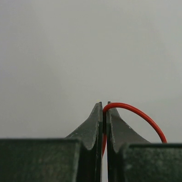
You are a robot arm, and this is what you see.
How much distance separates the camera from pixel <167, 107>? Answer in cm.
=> 37.8
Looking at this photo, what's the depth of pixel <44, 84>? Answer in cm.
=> 32.5
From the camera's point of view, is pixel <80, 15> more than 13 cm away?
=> yes
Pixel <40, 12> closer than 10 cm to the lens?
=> no
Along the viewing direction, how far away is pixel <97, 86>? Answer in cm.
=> 34.0
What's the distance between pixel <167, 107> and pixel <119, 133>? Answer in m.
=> 0.331
